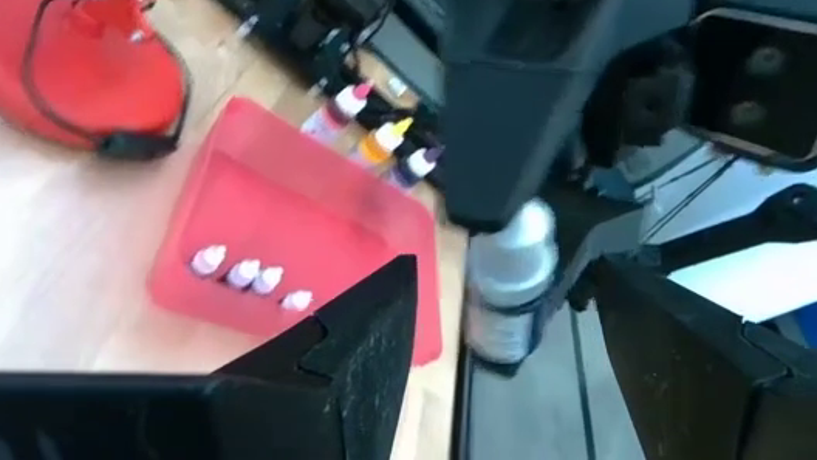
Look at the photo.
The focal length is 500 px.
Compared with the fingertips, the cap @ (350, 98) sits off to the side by 0.116 m left.
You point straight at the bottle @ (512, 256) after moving 0.002 m right and 0.009 m up.
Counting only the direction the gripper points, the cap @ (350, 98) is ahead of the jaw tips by 0.425 m.
